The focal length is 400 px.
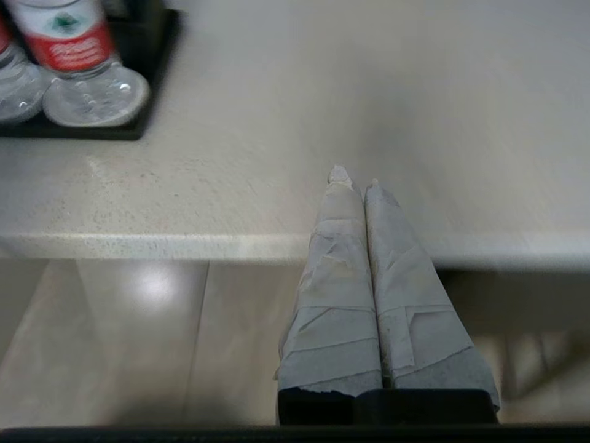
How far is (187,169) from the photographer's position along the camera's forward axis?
373 mm

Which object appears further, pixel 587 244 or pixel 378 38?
pixel 378 38

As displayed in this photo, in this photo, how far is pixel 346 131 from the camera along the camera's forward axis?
39.9cm

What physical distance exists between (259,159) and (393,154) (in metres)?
0.131

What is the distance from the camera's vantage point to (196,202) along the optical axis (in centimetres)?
35.4

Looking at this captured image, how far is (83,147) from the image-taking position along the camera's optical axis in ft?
1.306

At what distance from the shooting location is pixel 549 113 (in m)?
0.422

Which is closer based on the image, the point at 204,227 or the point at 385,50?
the point at 204,227

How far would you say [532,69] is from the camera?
0.463 m

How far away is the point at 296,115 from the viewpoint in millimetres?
408

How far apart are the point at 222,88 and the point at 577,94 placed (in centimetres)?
41.5

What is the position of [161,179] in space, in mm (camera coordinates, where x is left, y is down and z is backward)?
(119, -37, -368)

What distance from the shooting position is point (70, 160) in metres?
0.386

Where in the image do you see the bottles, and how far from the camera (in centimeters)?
(72,42), 36.1 centimeters

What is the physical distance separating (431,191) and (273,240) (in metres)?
0.155

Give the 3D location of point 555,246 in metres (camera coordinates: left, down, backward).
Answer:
(-0.239, 0.023, -0.340)

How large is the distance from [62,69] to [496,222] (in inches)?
16.61
